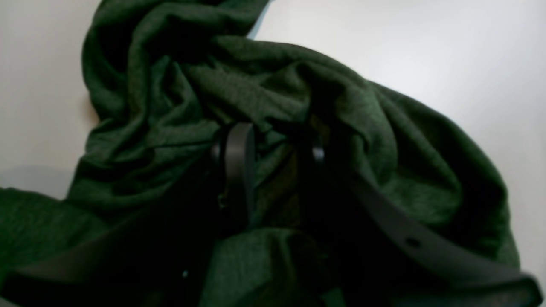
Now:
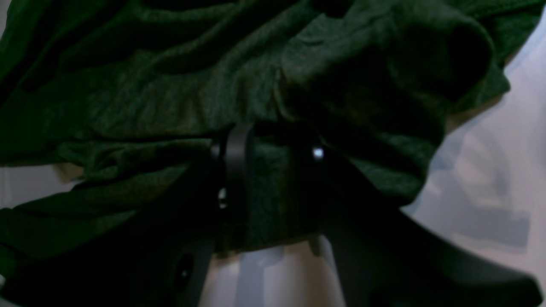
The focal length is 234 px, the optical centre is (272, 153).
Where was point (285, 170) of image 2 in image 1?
moved
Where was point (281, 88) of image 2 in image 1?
moved
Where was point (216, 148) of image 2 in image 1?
on the gripper
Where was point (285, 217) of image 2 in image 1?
moved
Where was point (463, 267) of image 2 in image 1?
on the gripper
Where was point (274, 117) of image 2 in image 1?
moved
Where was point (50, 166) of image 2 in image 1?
out of view
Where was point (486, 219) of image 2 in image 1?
out of view
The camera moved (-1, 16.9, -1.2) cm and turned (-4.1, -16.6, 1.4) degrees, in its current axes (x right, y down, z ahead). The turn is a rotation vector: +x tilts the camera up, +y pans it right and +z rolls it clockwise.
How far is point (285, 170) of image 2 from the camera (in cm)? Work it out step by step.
Match in image 1: it moved, so can't triangulate
Depth by eye ~ 10.6 cm
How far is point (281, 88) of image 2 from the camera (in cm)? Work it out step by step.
Match in image 1: it moved, so can't triangulate
Depth by eye ~ 10.5 cm
